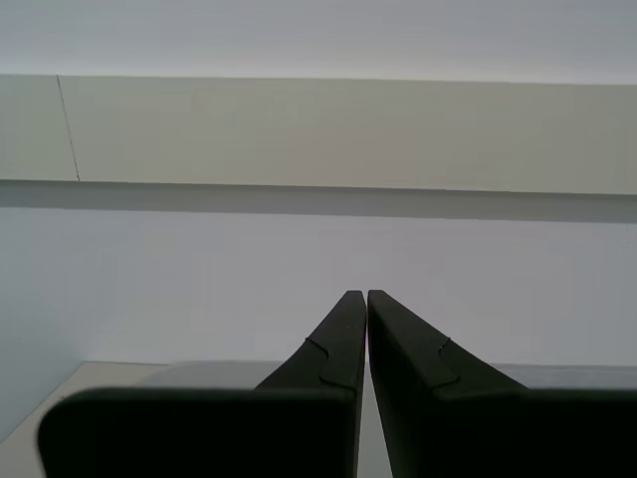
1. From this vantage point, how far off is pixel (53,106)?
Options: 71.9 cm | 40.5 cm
40.5 cm
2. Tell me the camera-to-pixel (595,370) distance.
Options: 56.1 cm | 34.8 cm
56.1 cm
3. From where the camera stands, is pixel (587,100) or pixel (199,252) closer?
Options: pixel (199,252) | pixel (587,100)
pixel (587,100)
